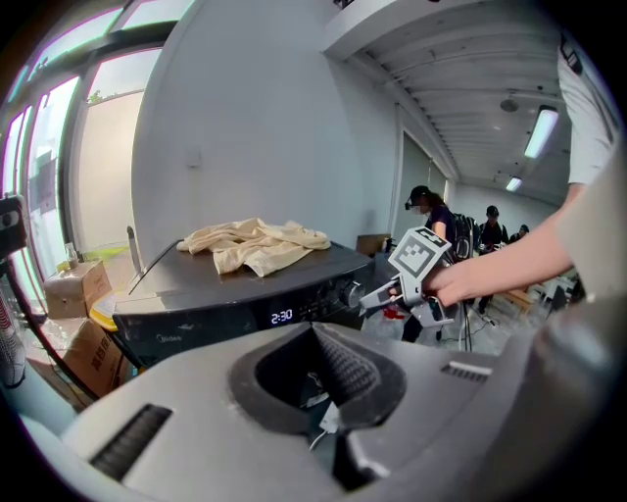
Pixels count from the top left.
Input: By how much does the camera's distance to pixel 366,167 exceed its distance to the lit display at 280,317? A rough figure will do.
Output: 99 cm
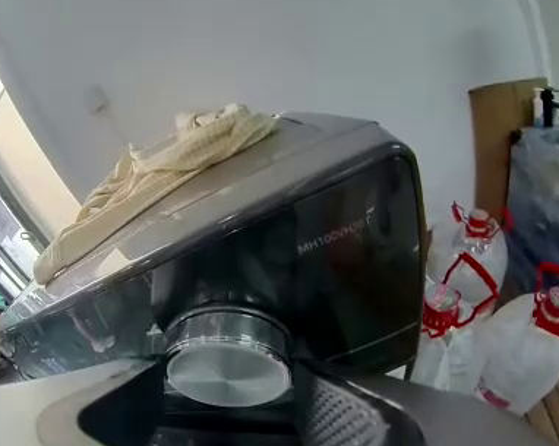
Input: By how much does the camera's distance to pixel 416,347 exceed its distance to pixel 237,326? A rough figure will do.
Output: 5 cm
